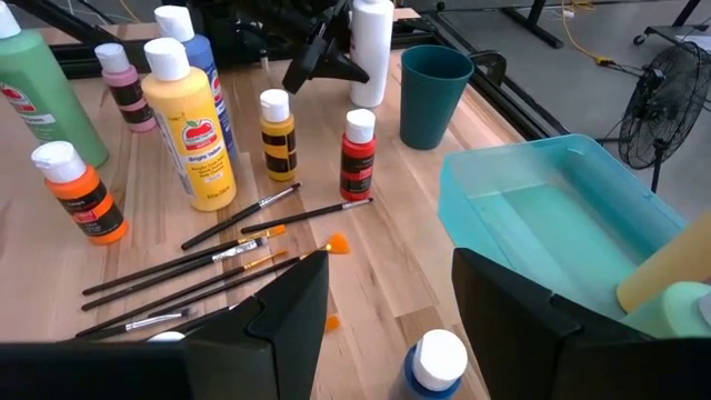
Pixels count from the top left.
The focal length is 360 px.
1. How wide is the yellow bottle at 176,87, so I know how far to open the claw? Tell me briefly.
It measures about 4.8 cm.
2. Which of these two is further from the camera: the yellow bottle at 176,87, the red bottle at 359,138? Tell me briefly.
The more distant is the red bottle.
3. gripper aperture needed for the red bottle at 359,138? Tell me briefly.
About 3.0 cm.
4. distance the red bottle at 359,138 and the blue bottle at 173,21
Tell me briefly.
~18.6 cm
